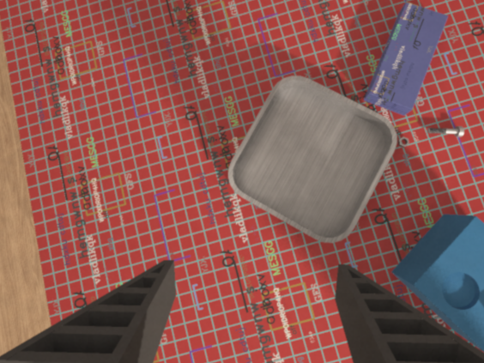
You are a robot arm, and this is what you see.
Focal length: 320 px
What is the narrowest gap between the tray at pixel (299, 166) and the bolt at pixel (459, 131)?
0.04 metres
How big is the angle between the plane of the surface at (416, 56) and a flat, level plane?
0 degrees
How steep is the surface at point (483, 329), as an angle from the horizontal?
0 degrees
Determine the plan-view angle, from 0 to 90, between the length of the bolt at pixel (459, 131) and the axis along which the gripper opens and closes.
2 degrees
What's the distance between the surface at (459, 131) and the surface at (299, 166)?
0.17 metres
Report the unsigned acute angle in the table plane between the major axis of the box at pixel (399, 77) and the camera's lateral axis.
66 degrees
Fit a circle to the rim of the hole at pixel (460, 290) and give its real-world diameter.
0.03 metres
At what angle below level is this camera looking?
82 degrees
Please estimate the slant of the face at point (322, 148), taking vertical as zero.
90 degrees
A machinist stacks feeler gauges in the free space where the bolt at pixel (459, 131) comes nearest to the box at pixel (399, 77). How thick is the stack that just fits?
0.03 metres
